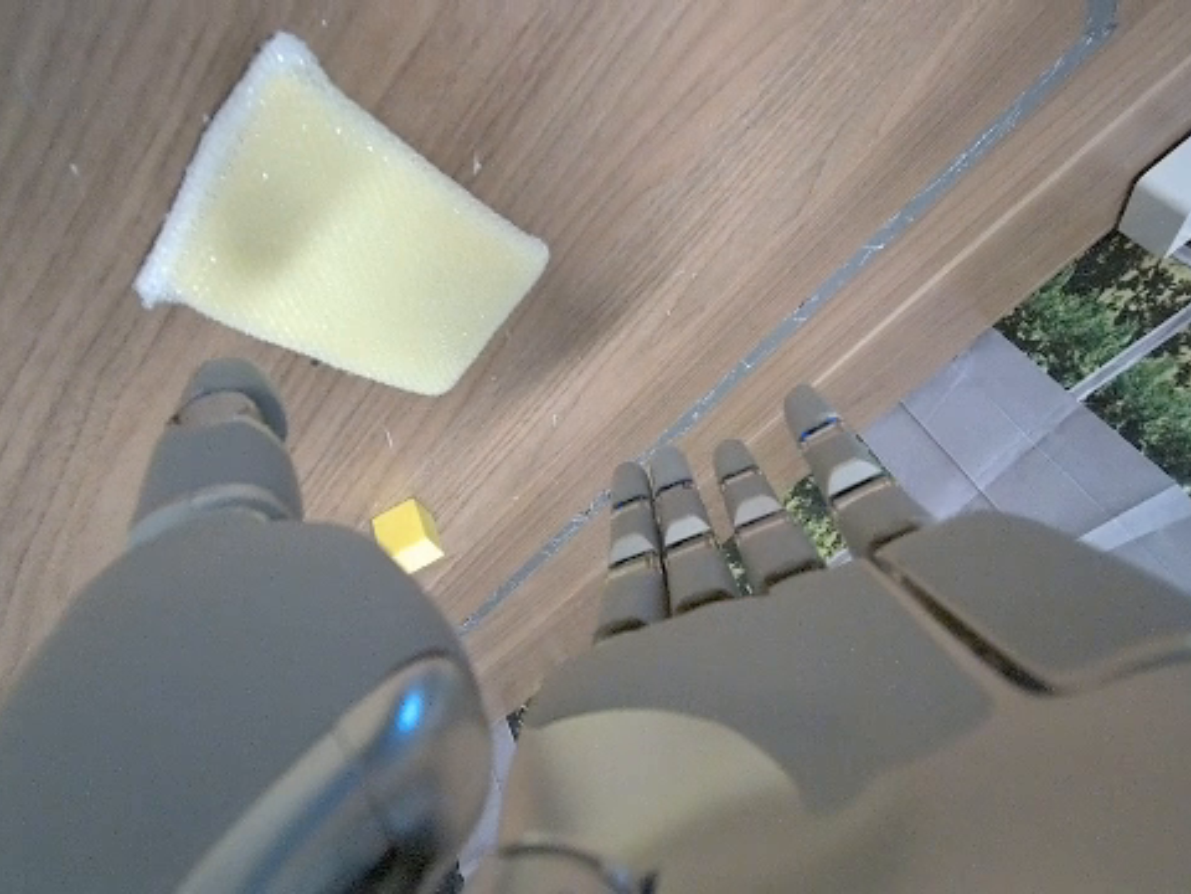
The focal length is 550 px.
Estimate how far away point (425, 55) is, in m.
0.155
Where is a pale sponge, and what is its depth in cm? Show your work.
Position in the image: (328, 247)
Opposite edges: (263, 339), (410, 149)
Size in the image = √((410 - 263)² + (339 - 149)²) = 240 px
True size ≈ 7.2 cm
Distance = focal length · true size / size in the image = 550 · 7.2 / 240 = 16.5 cm
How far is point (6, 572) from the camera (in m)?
0.217
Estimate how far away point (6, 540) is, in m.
0.207
